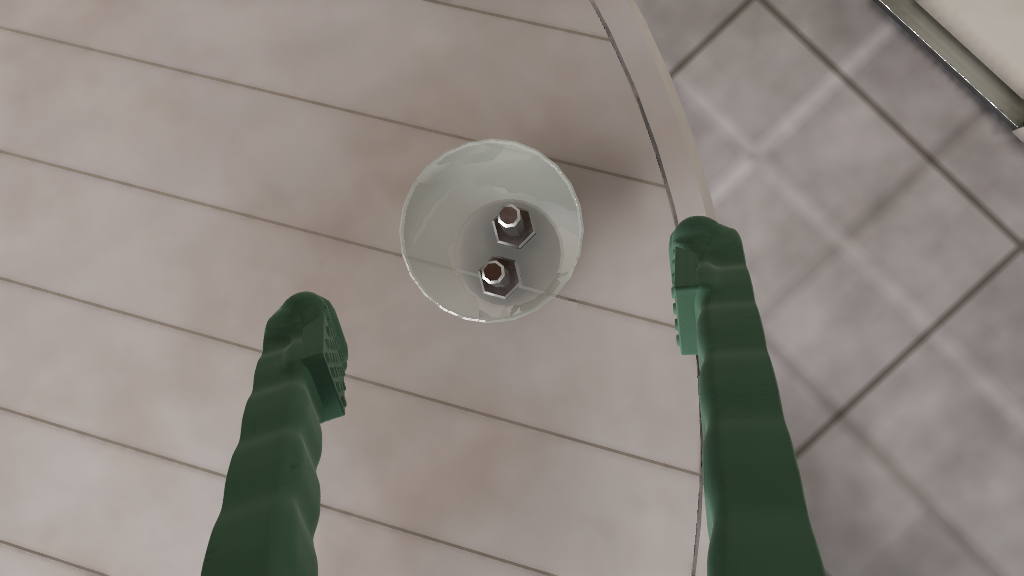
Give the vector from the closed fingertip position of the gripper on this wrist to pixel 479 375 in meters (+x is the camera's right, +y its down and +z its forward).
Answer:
(-0.013, 0.040, 0.101)

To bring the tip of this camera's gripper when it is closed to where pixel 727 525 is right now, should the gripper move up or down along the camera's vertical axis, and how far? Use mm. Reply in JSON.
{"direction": "down", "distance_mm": 28}

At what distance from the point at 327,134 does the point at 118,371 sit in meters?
0.16

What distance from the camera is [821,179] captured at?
978mm

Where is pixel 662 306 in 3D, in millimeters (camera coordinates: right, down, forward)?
(69, 9, 270)

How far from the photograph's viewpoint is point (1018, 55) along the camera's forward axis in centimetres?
89.4

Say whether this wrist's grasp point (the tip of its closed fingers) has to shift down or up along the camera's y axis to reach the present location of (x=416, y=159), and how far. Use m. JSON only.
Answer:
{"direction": "up", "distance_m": 0.063}

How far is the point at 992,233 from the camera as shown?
0.95 metres

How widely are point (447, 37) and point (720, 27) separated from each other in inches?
34.66

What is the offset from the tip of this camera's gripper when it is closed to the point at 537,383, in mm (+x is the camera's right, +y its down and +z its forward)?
(15, 43, 99)

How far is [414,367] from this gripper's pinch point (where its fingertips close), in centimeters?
11.8

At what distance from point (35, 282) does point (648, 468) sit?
0.31 meters

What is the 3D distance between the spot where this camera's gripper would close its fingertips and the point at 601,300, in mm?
108

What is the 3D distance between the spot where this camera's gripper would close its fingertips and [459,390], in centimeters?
11.4

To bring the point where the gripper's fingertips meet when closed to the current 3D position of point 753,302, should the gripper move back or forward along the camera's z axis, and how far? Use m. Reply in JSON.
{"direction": "back", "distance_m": 0.052}

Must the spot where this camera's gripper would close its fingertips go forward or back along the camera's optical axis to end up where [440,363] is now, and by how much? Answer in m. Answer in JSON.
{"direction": "forward", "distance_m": 0.103}

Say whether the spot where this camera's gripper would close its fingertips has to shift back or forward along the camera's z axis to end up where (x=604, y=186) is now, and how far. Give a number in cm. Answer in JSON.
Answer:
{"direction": "forward", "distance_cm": 10.1}

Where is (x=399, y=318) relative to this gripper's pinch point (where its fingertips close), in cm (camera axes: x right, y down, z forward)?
(-5.1, 1.3, 10.5)

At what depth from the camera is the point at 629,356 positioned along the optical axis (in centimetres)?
27.0

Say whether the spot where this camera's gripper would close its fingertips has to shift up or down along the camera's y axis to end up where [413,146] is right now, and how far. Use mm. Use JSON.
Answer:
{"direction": "up", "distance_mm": 69}
